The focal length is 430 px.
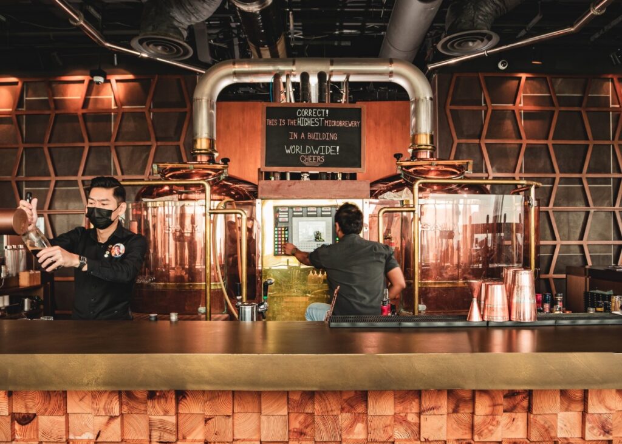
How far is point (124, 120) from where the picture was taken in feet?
24.2

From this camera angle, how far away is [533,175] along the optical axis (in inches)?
281

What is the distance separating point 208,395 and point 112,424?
1.22 feet

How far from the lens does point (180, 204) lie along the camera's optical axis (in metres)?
5.11

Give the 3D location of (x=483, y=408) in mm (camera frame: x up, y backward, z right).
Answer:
(-675, -1553, 623)

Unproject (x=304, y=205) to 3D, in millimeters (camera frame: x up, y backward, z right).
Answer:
(147, -3838, -62)

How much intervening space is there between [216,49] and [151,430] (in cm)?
757

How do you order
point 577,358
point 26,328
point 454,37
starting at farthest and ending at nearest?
point 454,37 → point 26,328 → point 577,358

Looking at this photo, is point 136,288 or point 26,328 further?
point 136,288

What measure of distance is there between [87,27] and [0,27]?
2.81 meters

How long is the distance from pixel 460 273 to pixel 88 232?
3834mm

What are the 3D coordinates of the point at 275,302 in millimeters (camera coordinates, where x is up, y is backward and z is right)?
(-716, -3832, -317)

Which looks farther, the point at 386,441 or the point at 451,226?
the point at 451,226

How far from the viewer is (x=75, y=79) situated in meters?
7.34

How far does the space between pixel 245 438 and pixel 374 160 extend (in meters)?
6.29

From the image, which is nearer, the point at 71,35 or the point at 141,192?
the point at 141,192

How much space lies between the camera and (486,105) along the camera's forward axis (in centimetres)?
717

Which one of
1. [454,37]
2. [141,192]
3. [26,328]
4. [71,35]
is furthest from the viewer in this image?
[71,35]

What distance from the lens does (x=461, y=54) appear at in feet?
17.3

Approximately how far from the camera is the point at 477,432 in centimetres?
157

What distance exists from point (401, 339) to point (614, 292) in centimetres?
538

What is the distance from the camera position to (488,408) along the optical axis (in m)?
1.55

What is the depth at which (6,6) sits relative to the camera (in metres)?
6.18
